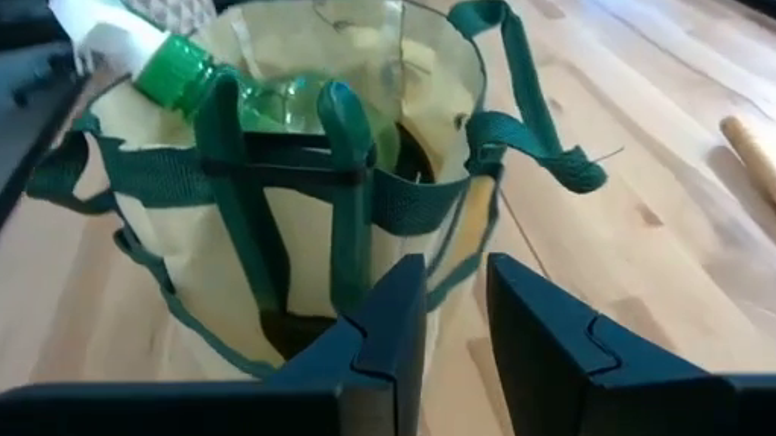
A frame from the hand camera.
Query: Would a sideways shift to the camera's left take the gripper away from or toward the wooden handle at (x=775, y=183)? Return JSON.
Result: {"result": "away from"}
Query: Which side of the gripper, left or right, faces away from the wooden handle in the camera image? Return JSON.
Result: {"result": "left"}
